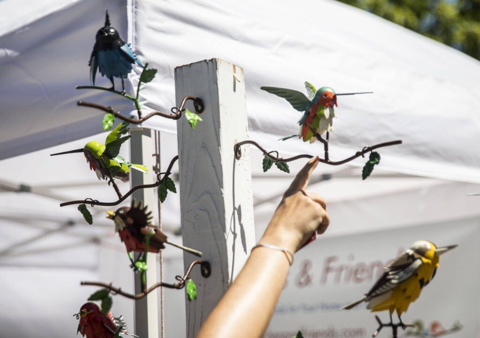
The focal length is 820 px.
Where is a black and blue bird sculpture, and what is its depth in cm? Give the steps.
Location: (112, 55)
Opposite edges: (107, 11), (122, 92)
Size in the image = √((122 - 107)² + (92 - 11)²) = 82 px
Real size ≈ 14.0 cm
Distance from the camera = focal length × real size / size in the image = 820 × 14.0 / 82 = 140.0 cm
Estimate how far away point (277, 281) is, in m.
1.223
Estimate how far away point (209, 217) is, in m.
1.395
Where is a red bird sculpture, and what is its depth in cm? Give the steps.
Location: (141, 231)
Opposite edges: (107, 211), (200, 256)
Size in the image = √((200 - 107)² + (256 - 211)²) = 103 px
Real size ≈ 15.7 cm
Distance from the camera = focal length × real size / size in the image = 820 × 15.7 / 103 = 125.0 cm
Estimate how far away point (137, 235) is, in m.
1.238
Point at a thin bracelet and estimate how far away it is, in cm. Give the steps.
Location: (276, 248)
Opposite edges: (257, 244), (293, 256)
Size in the image = √((293 - 257)² + (256 - 244)²) = 38 px
Real size ≈ 5.8 cm
Distance from the camera = focal length × real size / size in the image = 820 × 5.8 / 38 = 125.2 cm
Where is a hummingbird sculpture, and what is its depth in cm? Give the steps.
Location: (312, 108)
Opposite edges: (260, 87), (334, 117)
Size in the image = √((334 - 260)² + (117 - 87)²) = 80 px
Real size ≈ 13.7 cm
Distance from the camera = focal length × real size / size in the image = 820 × 13.7 / 80 = 140.4 cm
